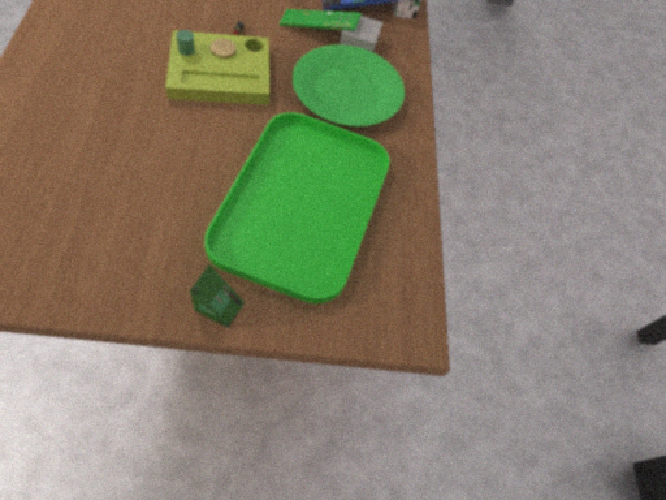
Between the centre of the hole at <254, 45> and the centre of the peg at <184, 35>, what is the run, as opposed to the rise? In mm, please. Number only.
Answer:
119
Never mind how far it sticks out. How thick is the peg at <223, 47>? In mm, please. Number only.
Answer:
44
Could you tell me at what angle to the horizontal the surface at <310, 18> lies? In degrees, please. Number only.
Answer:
16
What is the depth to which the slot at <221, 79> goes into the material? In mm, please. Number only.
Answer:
6
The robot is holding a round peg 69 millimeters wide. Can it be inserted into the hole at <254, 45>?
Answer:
No.
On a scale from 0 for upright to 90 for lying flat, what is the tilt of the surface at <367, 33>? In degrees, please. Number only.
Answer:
89
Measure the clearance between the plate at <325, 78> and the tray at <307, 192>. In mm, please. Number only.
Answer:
7
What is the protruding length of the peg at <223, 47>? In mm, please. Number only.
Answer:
7
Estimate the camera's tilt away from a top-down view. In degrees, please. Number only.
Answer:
31
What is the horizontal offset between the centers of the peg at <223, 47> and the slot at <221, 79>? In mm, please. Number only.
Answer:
73
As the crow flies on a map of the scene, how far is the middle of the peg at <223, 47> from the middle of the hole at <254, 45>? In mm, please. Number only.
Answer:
57
